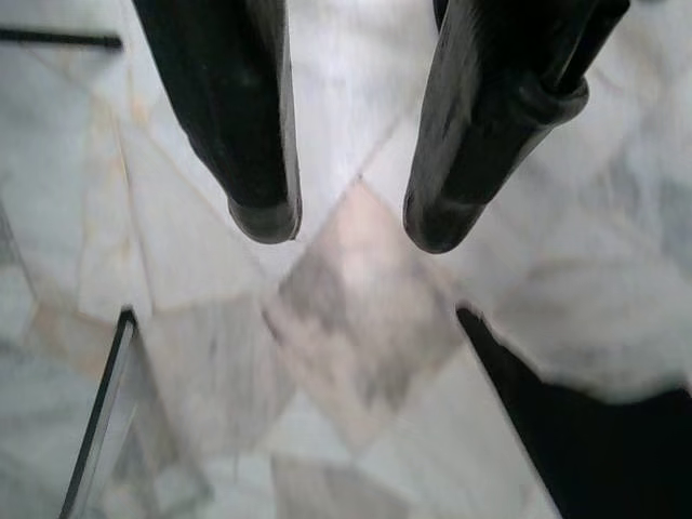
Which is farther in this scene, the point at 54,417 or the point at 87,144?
the point at 54,417

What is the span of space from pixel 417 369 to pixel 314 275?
222 mm

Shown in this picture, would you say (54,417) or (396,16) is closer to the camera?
(396,16)

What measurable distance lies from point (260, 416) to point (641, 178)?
2.254 ft

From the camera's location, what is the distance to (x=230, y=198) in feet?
0.246

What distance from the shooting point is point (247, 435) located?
0.767m

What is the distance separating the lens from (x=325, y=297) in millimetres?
666

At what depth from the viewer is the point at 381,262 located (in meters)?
0.641

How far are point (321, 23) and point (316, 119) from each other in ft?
0.391

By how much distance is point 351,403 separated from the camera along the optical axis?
717 millimetres

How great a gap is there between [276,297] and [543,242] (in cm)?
40.2

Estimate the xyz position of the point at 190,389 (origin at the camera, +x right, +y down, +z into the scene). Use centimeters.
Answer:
(-27.1, 21.8, 74.9)

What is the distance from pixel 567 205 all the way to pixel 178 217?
56.3cm

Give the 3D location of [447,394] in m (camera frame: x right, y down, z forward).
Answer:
(0.163, 0.208, 0.691)

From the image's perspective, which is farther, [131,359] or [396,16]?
[131,359]

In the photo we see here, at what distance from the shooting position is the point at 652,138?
0.553 m

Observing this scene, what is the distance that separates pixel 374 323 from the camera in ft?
2.192

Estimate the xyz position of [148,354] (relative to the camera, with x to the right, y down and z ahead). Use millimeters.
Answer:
(-339, 153, 738)

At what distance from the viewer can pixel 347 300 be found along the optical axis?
2.175 feet

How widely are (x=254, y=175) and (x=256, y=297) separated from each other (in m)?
0.628

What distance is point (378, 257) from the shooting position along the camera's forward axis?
0.639 m
